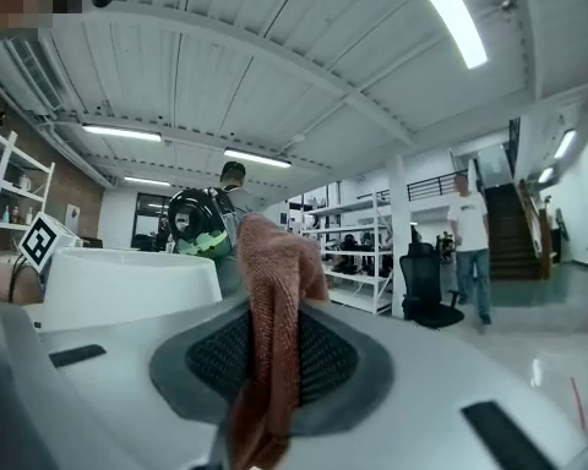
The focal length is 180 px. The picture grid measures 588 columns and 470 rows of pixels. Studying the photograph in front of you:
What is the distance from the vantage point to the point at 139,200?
4264mm

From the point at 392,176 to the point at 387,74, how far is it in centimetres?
169.3

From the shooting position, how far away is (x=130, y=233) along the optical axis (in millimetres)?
4313

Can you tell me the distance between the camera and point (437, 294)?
5.830 feet

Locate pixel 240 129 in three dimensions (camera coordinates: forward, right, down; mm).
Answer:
(2521, -822, -1652)

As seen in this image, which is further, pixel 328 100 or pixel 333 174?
pixel 333 174

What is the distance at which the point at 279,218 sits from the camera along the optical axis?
19.071 feet

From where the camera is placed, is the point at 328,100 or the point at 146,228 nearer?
the point at 328,100

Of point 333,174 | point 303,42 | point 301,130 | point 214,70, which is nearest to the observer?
point 303,42

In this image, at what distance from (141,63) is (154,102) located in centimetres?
66.6

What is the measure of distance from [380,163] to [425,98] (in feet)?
4.76

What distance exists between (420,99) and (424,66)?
553mm

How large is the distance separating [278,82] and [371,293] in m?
3.66

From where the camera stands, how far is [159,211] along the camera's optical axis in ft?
15.11

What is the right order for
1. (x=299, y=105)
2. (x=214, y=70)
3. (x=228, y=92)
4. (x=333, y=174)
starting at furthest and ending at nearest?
(x=333, y=174)
(x=299, y=105)
(x=228, y=92)
(x=214, y=70)

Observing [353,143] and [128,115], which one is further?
[353,143]

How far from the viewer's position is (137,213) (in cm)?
428.2

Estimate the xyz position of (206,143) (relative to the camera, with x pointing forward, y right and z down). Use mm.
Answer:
(2590, -1432, -1477)

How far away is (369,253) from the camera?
2.65 meters

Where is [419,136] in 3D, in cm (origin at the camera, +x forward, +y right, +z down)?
(239.6, 202.6, -147.1)

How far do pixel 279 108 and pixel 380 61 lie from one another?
1.33m

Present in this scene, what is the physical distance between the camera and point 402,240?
268.9 centimetres

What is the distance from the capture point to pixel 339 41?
3.608 ft
